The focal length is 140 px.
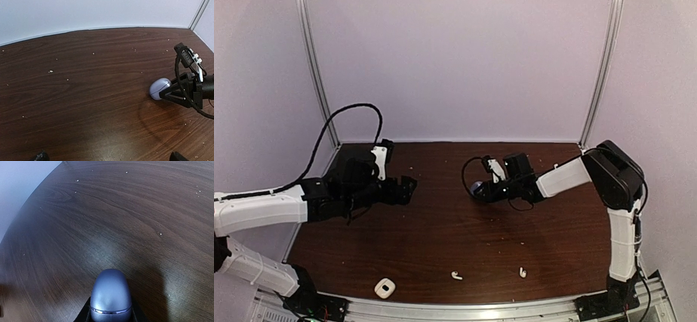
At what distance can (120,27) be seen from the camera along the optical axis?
0.56 metres

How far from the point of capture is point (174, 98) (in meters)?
0.31

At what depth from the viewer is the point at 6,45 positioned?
415 mm

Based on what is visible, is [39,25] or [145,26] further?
[145,26]

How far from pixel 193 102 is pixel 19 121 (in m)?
0.39

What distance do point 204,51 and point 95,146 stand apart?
64.0 cm

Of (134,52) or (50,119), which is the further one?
(134,52)

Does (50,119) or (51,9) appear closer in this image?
(50,119)

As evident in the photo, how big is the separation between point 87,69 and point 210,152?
0.41 metres

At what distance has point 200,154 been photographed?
27.7 centimetres

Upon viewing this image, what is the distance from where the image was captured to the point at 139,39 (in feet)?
1.72

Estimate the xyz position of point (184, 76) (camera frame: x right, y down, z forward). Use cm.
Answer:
(18.7, -1.1, 31.6)

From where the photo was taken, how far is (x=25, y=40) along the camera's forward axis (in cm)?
44.1

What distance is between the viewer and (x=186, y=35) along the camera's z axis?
25.20 inches

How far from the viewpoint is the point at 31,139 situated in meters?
0.25

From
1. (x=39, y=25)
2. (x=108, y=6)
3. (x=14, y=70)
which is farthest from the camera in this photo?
(x=108, y=6)

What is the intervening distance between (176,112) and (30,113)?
1.188ft

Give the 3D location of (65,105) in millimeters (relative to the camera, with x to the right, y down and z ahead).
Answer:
(-96, 56, 316)

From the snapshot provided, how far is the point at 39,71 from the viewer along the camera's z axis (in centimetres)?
36.5

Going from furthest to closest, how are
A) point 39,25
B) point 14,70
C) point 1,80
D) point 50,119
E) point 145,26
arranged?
point 145,26
point 39,25
point 14,70
point 1,80
point 50,119

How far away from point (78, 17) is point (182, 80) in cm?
40.3

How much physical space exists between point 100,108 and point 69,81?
0.11 metres

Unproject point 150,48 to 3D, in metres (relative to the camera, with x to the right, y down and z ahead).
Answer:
(0.158, -0.119, 0.501)
